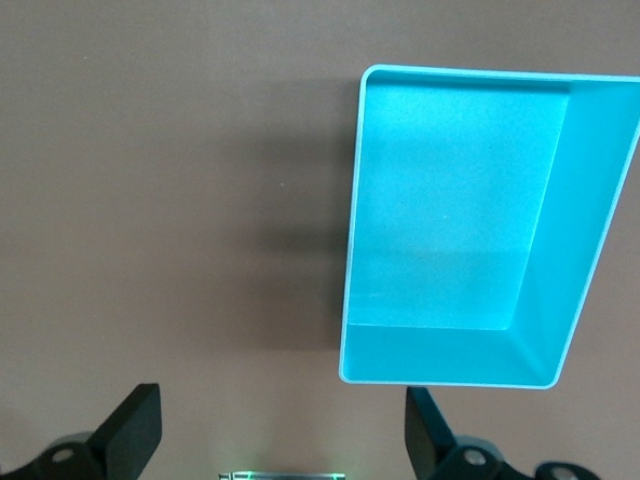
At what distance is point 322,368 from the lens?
567mm

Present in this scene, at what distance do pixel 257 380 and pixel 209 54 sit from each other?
0.412 meters

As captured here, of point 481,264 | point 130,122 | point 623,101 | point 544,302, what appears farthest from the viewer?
point 481,264

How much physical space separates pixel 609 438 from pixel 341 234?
524 mm

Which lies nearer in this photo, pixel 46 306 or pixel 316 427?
pixel 46 306

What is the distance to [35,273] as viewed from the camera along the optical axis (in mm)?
509

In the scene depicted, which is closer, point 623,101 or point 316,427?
point 623,101

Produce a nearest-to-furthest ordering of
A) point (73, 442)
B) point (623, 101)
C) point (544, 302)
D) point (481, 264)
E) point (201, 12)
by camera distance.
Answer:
point (73, 442)
point (623, 101)
point (201, 12)
point (544, 302)
point (481, 264)

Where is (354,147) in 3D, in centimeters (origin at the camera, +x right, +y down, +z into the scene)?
(3.7, -10.1, 45.7)

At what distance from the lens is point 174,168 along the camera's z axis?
463mm

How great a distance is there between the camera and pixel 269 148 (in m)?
0.456

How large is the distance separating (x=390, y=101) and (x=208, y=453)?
561 millimetres

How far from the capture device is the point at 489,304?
20.92 inches

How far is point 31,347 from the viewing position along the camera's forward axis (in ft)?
1.803

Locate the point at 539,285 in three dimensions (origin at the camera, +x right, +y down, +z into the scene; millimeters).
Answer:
(254, 53, 483)

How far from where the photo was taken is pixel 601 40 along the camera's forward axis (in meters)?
0.421

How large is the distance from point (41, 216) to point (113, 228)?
84 millimetres

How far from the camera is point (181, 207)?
0.480m

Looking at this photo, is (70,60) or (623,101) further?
(70,60)

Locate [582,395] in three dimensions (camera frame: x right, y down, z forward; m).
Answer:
(0.372, 0.221, 0.589)

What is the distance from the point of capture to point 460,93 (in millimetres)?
437

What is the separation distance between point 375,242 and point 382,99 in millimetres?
161
